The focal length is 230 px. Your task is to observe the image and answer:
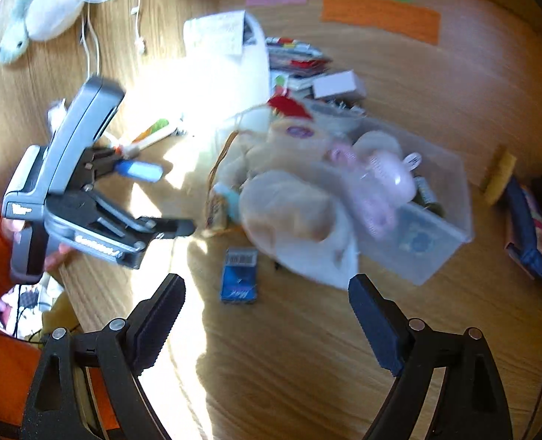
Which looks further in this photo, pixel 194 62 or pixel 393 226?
pixel 194 62

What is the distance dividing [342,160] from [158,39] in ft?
1.400

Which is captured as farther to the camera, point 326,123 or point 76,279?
point 326,123

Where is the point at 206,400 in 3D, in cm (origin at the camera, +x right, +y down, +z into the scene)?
(-4.2, 12.0, 11.2)

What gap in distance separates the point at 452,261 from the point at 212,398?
0.257 metres

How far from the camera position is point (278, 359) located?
0.447 ft

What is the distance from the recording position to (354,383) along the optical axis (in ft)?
0.396

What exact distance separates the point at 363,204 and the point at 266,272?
96mm

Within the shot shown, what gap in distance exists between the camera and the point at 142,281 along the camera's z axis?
0.571 feet

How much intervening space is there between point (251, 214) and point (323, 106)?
23.5 centimetres

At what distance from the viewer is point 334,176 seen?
0.170 m

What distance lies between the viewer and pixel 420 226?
0.467 feet

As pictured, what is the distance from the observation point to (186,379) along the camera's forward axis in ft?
0.398

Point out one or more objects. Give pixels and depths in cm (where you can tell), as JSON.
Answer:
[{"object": "plush toy", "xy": [44, 11]}, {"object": "dark pouch", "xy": [538, 226]}, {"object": "bin", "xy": [434, 238], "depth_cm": 13.9}, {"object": "blue box", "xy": [239, 275], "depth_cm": 17.9}]

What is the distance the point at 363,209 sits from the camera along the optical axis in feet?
0.564

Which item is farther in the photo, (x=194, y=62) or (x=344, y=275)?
(x=194, y=62)

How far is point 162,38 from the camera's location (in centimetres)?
30.9

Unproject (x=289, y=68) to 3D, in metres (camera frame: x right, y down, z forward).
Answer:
(0.029, -0.234, 0.299)
